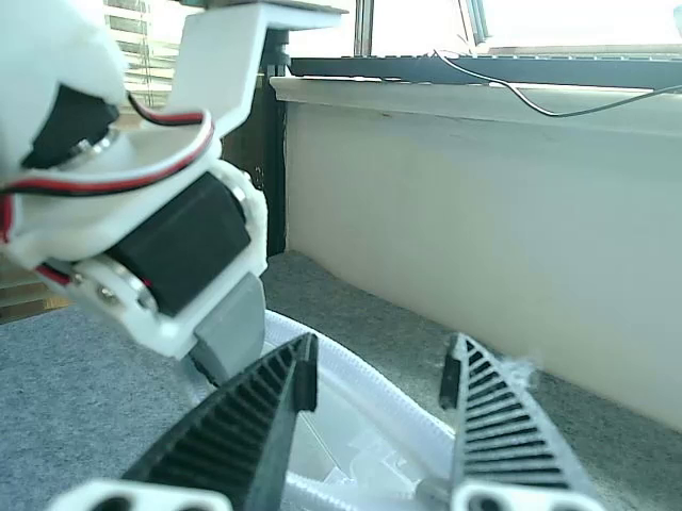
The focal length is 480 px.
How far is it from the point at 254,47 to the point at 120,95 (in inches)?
1.67

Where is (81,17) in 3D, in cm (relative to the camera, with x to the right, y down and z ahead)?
(-5.5, -4.8, 9.7)

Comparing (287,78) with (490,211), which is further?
(287,78)

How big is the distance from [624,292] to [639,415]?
0.114m

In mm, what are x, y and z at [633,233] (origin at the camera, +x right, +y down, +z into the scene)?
(235, -19, 405)

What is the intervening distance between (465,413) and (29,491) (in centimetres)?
35.5

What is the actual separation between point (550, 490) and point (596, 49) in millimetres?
938

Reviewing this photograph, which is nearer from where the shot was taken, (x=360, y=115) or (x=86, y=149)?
(x=86, y=149)

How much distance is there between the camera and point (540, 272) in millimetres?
472

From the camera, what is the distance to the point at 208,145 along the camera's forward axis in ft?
0.395

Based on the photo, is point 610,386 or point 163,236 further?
point 610,386

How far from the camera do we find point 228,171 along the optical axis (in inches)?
5.02

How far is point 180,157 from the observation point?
0.376ft

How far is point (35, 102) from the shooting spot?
0.321 ft

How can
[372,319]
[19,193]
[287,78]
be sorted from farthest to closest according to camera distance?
[287,78]
[372,319]
[19,193]

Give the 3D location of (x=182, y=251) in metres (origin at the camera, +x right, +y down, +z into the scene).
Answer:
(-0.042, -0.001, 0.118)

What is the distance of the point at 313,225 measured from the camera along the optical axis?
2.373ft

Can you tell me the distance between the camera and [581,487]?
7.7 cm

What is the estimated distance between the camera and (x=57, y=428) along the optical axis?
38.0 centimetres

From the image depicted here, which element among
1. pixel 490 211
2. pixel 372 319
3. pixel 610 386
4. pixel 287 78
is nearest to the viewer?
pixel 610 386

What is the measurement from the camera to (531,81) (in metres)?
0.423

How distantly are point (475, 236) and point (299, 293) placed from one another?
0.247 m

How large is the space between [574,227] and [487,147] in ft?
0.385
